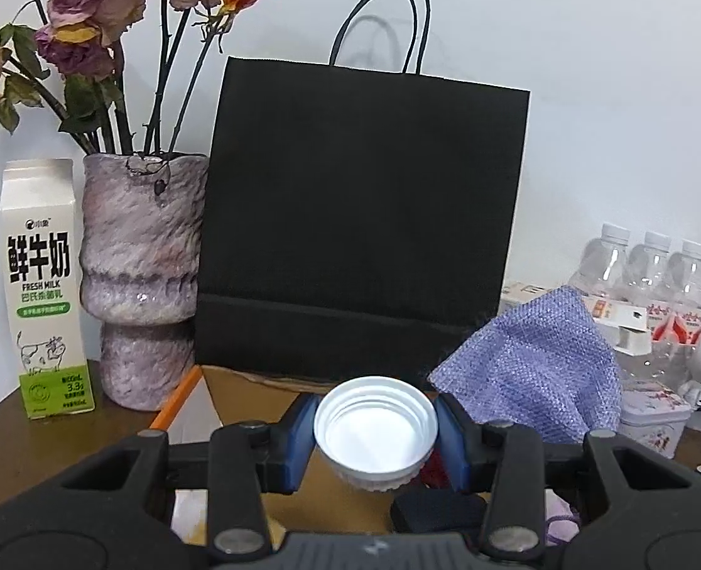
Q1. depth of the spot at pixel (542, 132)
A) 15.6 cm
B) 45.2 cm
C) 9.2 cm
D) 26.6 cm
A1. B

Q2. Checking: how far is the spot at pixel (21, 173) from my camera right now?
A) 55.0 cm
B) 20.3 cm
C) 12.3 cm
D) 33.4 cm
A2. D

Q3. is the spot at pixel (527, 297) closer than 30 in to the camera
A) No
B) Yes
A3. B

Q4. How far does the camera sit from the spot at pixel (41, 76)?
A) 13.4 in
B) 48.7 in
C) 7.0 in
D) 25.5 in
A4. A

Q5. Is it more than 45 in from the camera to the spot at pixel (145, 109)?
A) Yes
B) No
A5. B

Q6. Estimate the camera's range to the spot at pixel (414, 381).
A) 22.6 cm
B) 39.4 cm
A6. B

